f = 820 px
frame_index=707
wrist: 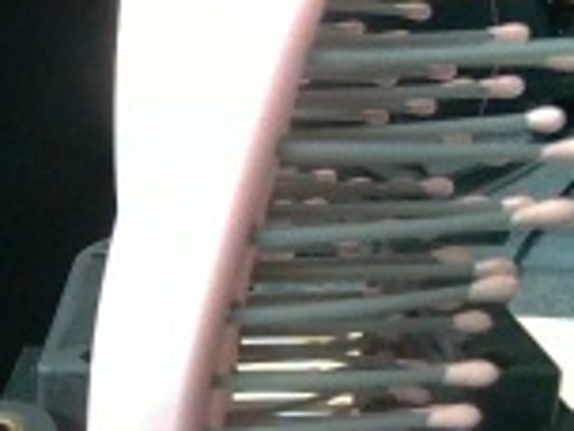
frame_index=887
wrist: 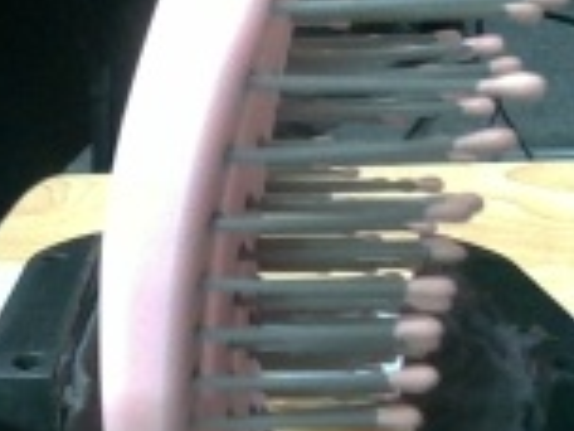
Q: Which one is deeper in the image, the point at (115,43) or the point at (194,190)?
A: The point at (115,43).
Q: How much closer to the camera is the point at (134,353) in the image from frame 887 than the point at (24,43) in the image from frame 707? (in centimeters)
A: 111.6 centimeters.
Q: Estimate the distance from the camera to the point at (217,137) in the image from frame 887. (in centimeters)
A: 6.7 centimeters.
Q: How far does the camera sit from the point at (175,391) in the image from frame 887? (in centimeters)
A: 7.0 centimeters.
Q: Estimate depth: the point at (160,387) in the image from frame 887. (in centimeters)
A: 7.0 centimeters.
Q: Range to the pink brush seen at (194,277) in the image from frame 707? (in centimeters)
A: 6.4 centimeters.
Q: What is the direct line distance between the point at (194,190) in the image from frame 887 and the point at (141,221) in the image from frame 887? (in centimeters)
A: 0.5 centimeters.
